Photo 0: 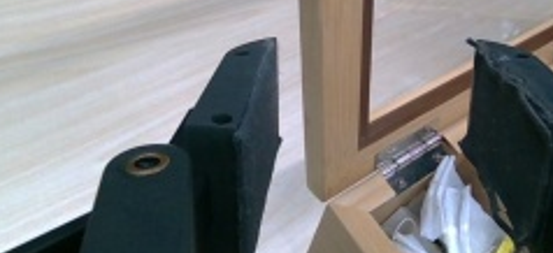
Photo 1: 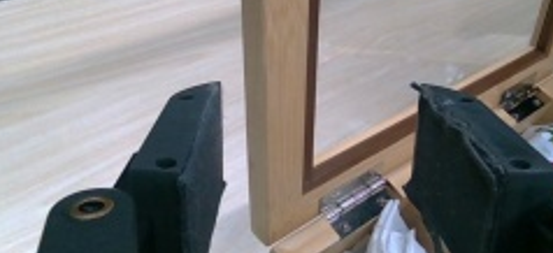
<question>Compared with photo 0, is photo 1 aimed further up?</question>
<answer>Yes.</answer>
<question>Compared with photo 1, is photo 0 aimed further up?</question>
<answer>No.</answer>
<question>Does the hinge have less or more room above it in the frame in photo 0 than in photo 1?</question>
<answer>Less.</answer>
